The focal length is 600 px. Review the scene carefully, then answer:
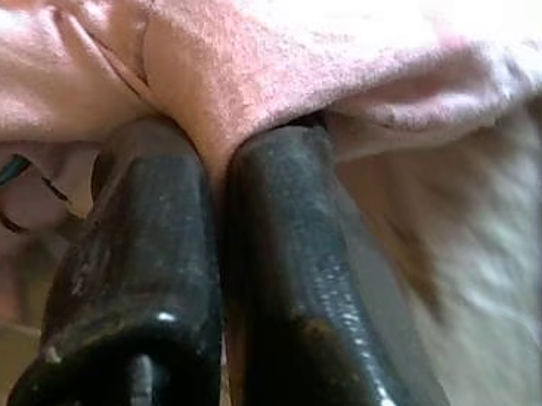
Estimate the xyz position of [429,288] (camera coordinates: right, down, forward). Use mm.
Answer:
(70, 38, 277)

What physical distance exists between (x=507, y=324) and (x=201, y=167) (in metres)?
0.235

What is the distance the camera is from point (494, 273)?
0.278 m

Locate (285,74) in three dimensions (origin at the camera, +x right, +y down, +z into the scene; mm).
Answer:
(2, -17, 76)

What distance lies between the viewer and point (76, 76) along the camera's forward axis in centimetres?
9.4

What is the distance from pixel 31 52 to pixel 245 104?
0.161 ft

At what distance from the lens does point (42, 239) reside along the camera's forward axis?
29.8 centimetres

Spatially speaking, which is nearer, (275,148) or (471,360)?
(275,148)

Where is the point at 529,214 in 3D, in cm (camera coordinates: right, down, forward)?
(11.8, 0.5, 28.8)

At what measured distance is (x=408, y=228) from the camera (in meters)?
0.287

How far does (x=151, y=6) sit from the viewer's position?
9.0cm

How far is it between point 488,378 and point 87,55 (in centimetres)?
22.7

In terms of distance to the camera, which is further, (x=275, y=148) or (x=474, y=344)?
(x=474, y=344)

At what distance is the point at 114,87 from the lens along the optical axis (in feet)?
0.300

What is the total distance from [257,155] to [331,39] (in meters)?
0.026

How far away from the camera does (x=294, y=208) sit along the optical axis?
0.061 metres

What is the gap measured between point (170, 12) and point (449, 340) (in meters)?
0.222

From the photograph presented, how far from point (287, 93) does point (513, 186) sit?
247 mm

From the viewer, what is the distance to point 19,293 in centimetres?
29.8

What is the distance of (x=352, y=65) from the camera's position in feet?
0.271

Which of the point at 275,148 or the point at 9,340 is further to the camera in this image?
the point at 9,340
